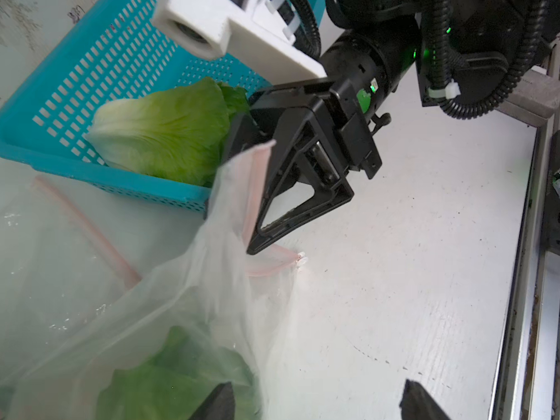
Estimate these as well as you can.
What's the distance to the blue basket at 115,58 from the camera position? Round it.
Answer:
0.35 m
Tell me the sideways distance I'd have to cover to line up with the blue basket at 115,58. Round it.
Answer:
left by 0.26 m
